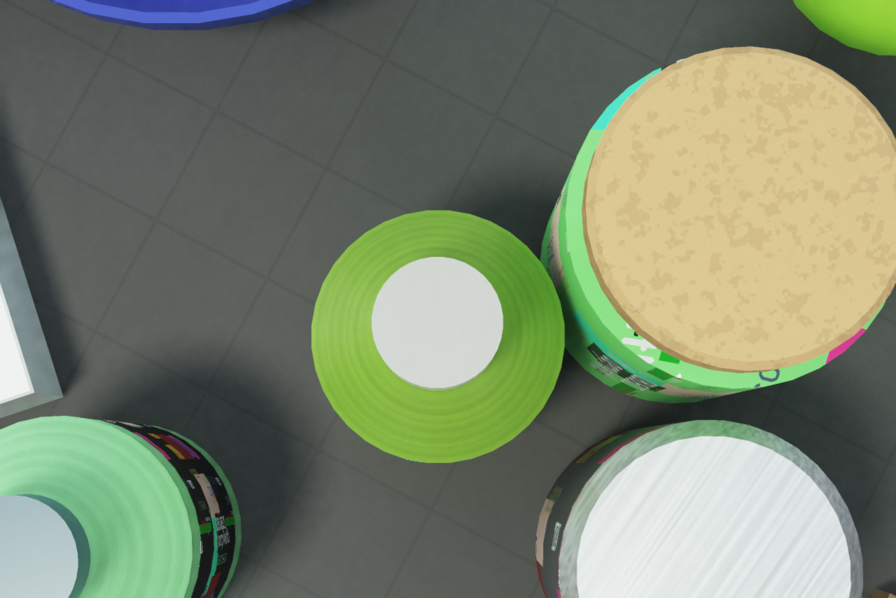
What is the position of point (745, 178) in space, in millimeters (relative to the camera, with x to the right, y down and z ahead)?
(69, -28, 378)

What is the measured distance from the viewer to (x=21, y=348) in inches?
18.59

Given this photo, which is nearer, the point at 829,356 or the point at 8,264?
the point at 829,356

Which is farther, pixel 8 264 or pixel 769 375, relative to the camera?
pixel 8 264

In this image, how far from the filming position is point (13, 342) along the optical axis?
1.544 ft

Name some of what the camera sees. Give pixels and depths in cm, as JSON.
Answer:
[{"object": "bottle", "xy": [437, 336], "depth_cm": 37.2}]

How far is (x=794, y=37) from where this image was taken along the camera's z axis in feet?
1.700

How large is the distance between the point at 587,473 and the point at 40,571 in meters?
0.138

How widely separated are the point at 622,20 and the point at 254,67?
0.117 metres

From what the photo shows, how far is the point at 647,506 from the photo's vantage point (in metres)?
0.395

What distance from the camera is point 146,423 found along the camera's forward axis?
1.660 feet

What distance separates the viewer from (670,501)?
1.295 ft

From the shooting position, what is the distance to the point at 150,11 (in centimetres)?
47.9

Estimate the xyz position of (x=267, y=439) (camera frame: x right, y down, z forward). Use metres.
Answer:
(-0.056, 0.043, 0.506)

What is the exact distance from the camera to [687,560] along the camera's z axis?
15.49 inches

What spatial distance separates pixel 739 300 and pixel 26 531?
6.63 inches

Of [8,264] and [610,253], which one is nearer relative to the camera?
[610,253]

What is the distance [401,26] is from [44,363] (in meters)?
0.152
